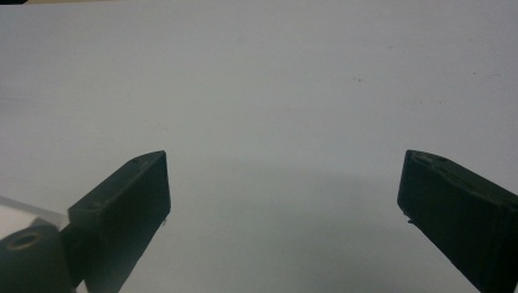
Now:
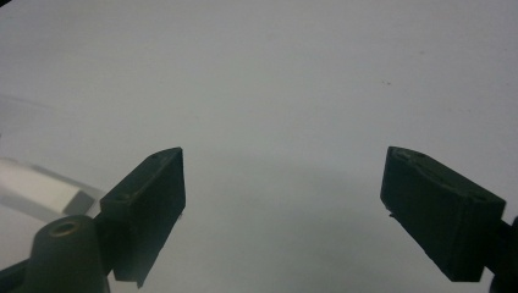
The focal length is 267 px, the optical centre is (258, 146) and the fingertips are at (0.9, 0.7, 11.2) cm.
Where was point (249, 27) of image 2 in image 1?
[218, 31]
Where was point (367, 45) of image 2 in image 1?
[336, 44]
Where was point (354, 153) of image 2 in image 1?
[339, 154]
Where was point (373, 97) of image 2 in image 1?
[349, 95]
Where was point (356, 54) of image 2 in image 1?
[326, 53]
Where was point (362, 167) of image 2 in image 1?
[353, 168]
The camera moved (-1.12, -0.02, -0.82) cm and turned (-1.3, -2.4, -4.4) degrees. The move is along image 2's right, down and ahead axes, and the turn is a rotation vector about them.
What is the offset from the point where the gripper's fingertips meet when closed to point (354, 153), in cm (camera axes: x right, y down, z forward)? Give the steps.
Same point in image 1: (339, 154)
Lens distortion: small
Corrected for the turn = (339, 154) rotated by (1.3, 2.4, 4.4) degrees = (351, 155)
Shift in x = 351 - 354 = -3 px, too small to triangulate
Estimated depth ≈ 18.0 cm
Right of the camera = (x - centre x) × depth / focal length = (354 - 258) × 18.0 / 267 = 6.5 cm
Down from the camera = (y - centre y) × depth / focal length = (153 - 146) × 18.0 / 267 = 0.5 cm
From the fingertips = (right, down, depth) - fingertips = (6.5, 0.5, 18.0) - (0.9, 0.7, 11.2) = (5.6, -0.2, 6.8) cm
Between the fingers? no
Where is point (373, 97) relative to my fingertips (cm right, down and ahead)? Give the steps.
Same point in image 1: (349, 95)
Lens distortion: small
Corrected for the turn = (349, 95) rotated by (1.3, 2.4, 4.4) degrees = (366, 96)
Shift in x = 366 - 373 = -7 px, too small to triangulate
Estimated depth ≈ 20.6 cm
Right of the camera = (x - centre x) × depth / focal length = (373 - 258) × 20.6 / 267 = 8.9 cm
Down from the camera = (y - centre y) × depth / focal length = (97 - 146) × 20.6 / 267 = -3.8 cm
From the fingertips = (right, down, depth) - fingertips = (8.9, -3.8, 20.6) - (0.9, 0.7, 11.2) = (8.0, -4.5, 9.4) cm
Between the fingers? no
